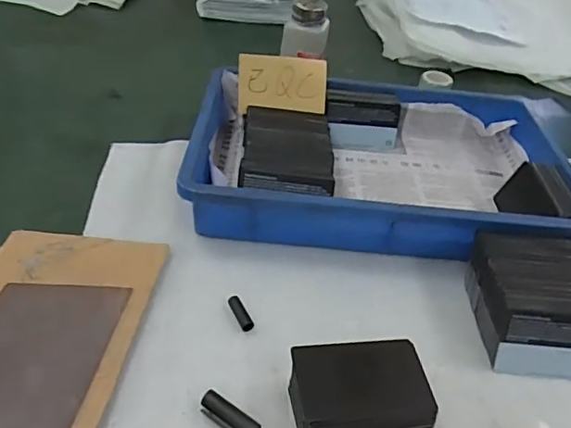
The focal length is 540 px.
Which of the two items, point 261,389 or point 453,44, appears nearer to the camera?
point 261,389

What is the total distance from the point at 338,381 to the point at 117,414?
0.470ft

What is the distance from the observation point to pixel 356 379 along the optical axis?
0.347 metres

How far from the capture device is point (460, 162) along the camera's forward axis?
24.03 inches

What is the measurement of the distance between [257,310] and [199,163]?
15.4 cm

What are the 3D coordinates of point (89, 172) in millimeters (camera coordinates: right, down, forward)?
(-198, -42, 544)

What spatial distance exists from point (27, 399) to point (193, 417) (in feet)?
0.349

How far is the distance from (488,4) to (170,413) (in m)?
0.849

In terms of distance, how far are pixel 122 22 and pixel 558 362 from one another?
750mm

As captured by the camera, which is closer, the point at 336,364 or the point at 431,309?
the point at 336,364

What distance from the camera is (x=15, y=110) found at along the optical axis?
0.619m

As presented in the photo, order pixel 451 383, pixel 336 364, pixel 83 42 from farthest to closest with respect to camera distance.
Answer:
pixel 83 42
pixel 451 383
pixel 336 364

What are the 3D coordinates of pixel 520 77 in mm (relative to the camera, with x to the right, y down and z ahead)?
(347, -202, 796)

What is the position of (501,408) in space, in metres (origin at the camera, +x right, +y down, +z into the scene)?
(0.152, 0.137, 0.381)

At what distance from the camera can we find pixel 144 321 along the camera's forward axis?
0.399m

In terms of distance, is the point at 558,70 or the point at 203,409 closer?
the point at 203,409

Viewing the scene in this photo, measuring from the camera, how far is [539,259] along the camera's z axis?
1.425ft

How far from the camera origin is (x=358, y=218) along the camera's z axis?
1.526 ft

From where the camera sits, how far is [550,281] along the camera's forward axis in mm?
417

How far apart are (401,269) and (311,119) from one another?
0.190 m

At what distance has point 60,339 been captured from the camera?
1.247ft

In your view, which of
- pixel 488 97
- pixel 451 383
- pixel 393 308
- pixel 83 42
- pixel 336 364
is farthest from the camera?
pixel 83 42

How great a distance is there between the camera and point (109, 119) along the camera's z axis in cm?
62.2
